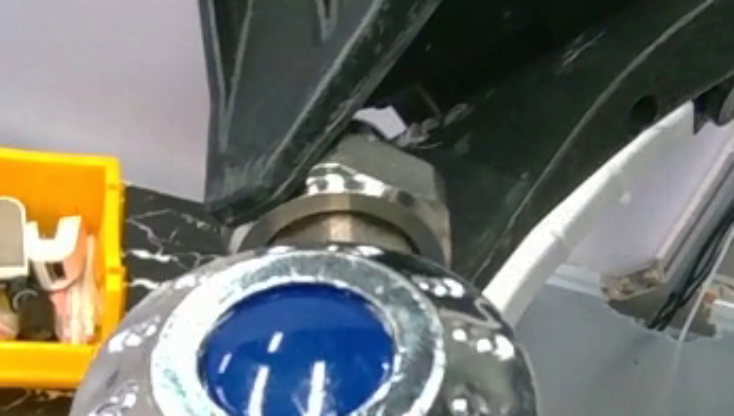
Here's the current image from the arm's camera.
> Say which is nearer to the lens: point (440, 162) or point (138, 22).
point (440, 162)
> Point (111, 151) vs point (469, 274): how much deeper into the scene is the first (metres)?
0.651 m
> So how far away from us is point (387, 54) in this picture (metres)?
0.157 m
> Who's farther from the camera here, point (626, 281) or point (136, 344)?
point (626, 281)
